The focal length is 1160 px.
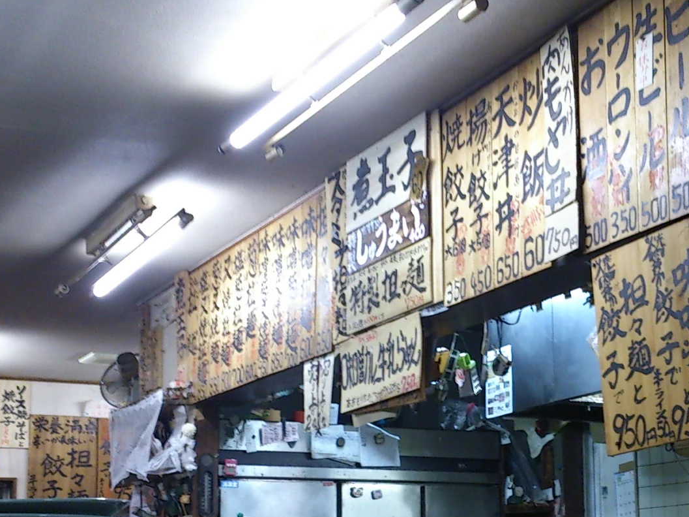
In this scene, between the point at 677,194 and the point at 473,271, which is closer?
the point at 677,194

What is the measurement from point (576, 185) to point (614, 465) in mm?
3782

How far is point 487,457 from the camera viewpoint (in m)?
8.09

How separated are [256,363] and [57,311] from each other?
2.64 meters

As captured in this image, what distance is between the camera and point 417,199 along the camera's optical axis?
516 cm

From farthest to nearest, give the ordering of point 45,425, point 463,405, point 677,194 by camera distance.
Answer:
point 45,425 > point 463,405 > point 677,194

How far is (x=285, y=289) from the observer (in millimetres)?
6406

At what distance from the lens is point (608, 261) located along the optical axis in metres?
3.92

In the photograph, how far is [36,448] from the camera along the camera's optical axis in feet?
35.3

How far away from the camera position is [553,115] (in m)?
4.36

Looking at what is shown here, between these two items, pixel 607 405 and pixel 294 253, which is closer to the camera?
pixel 607 405

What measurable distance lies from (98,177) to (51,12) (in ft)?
5.58

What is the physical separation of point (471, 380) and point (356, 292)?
1.07 m

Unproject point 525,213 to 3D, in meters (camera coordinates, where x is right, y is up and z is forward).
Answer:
(0.69, 0.17, 4.40)

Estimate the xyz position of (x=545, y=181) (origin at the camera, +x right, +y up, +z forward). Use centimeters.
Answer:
(75, 29, 432)

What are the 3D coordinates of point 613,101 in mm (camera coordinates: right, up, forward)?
(931, 544, 4025)

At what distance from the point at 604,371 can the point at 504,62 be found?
1452mm

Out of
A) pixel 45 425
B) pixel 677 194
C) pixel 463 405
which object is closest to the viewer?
pixel 677 194

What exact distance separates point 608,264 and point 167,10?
1857 mm

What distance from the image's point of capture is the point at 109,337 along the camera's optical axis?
31.7ft

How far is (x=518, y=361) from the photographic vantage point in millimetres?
6202

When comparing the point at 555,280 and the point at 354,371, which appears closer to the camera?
the point at 555,280

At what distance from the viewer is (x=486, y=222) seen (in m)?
4.64
